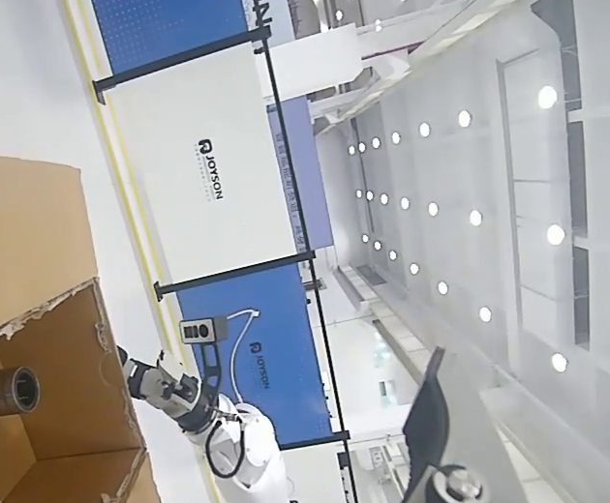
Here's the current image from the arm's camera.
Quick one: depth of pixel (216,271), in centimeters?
317.0 centimeters
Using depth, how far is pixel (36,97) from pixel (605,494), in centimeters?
664.9 centimeters
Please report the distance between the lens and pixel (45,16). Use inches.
97.8 inches
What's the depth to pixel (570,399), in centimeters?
590.8 centimeters
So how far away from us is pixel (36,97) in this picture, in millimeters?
2136 millimeters
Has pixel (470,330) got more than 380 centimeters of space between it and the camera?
Yep
